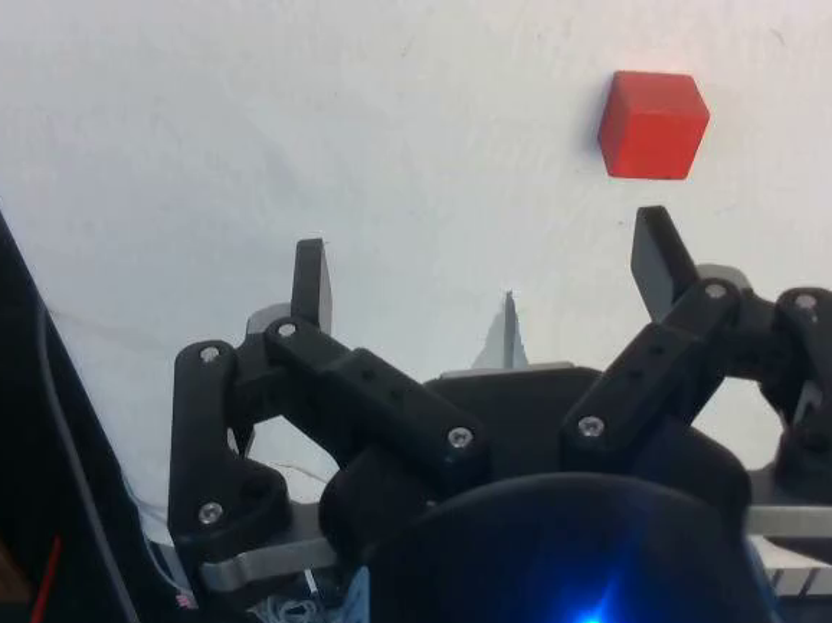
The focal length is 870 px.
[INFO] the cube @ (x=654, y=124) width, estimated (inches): 2.8
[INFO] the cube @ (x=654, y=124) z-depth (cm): 53.5
